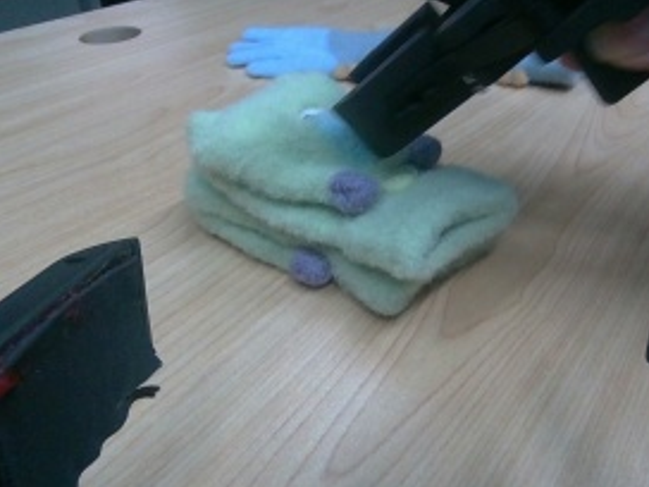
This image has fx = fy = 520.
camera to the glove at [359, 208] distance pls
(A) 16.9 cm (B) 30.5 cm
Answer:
(A) 16.9 cm
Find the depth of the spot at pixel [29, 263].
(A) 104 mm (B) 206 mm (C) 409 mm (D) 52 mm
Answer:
(B) 206 mm
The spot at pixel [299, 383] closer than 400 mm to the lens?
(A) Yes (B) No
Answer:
(A) Yes
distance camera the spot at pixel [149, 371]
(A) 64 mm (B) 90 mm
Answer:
(B) 90 mm
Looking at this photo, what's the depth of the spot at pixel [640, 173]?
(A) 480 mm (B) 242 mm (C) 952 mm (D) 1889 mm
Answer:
(B) 242 mm
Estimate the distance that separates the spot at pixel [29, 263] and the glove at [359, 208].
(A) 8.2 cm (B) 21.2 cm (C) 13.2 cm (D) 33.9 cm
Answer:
(C) 13.2 cm
